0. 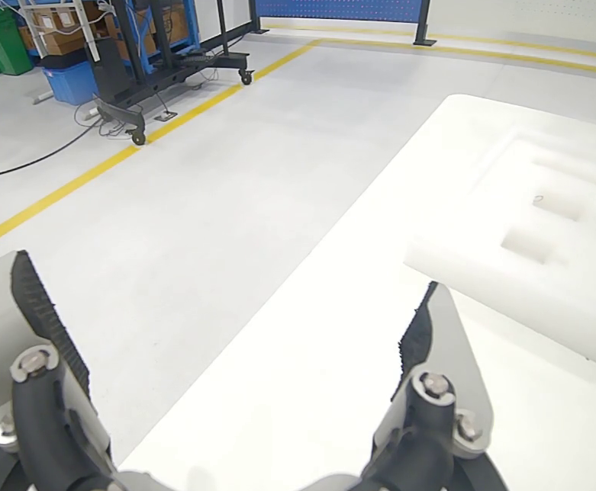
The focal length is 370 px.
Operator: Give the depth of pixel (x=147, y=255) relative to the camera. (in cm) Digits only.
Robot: 127.4
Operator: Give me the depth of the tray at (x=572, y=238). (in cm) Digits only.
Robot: 40.1
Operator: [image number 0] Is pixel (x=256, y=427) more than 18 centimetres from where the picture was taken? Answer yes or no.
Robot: Yes
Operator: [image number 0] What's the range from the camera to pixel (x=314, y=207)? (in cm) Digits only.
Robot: 147.9
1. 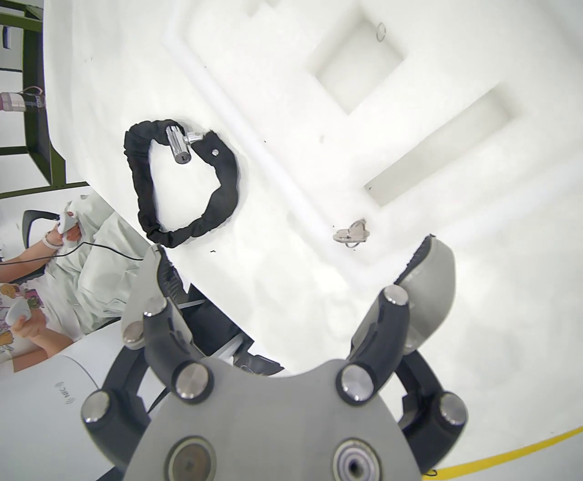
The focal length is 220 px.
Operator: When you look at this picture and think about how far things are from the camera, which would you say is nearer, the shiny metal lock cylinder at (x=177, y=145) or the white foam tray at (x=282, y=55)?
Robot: white foam tray
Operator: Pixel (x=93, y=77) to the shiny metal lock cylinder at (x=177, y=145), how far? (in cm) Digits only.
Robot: 26.4
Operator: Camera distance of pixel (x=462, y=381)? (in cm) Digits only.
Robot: 21.1
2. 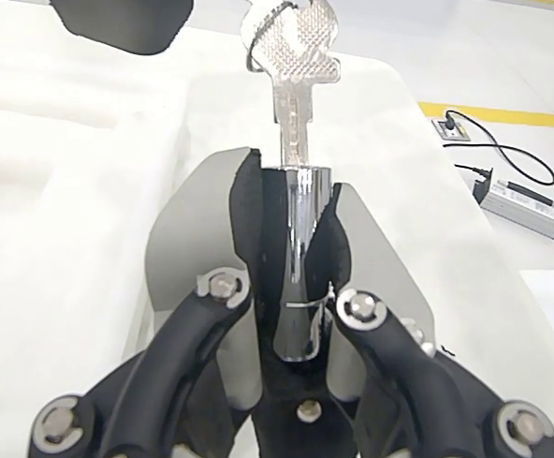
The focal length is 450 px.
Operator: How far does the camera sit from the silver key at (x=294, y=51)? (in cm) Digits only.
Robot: 11.7
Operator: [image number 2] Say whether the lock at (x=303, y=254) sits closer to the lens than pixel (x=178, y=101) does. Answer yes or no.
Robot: Yes
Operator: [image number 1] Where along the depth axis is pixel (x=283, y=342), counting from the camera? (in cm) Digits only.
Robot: 32.6
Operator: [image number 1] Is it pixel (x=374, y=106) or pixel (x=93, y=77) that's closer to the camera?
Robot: pixel (x=374, y=106)
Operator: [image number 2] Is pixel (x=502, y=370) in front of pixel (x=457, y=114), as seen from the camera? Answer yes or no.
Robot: Yes
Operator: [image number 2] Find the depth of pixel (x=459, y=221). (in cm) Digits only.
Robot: 40.6
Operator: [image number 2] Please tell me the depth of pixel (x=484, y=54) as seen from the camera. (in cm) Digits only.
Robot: 216.9
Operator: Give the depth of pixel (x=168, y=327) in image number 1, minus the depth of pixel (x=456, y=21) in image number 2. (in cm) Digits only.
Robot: -235.0
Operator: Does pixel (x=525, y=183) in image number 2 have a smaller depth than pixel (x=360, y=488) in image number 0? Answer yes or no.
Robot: No
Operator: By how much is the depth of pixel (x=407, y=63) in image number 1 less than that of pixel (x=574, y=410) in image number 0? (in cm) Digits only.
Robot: 17.2
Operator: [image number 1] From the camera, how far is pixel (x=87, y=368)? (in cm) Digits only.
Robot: 33.3
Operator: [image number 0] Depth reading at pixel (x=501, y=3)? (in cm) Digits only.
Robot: 263.5
